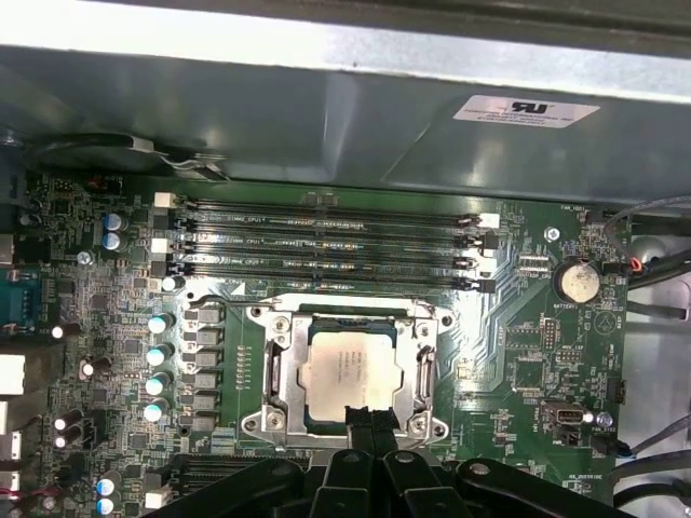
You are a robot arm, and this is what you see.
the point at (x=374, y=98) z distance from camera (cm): 10.1
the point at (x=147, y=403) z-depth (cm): 20.8
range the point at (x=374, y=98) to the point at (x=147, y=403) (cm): 18.4
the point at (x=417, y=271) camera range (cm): 21.4
